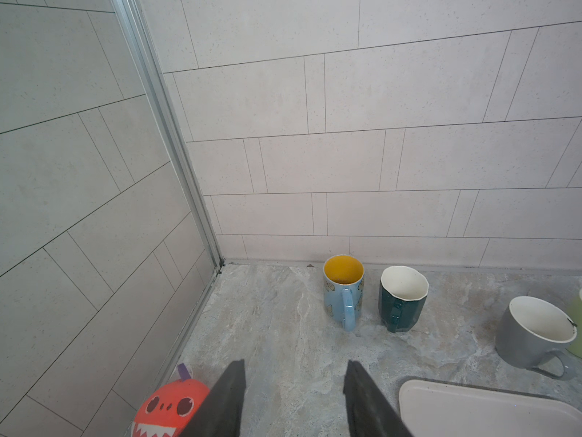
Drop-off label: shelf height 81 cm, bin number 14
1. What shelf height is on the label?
The label gives a shelf height of 81 cm.
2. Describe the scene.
Several mugs stand on a grey marbled surface in front of pale tiled walls that meet at a corner. A pale tray lies at the lower right, and a red object with a cartoon-like face is at the lower left. Two dark gripper fingers reach in from the bottom edge.
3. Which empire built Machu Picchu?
The Inca Empire
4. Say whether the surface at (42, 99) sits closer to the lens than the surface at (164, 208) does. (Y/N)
Y
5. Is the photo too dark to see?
No, the lighting is soft and even, and the objects are clear.
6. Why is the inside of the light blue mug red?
The inside of the light blue mug is actually yellow-orange, not red.
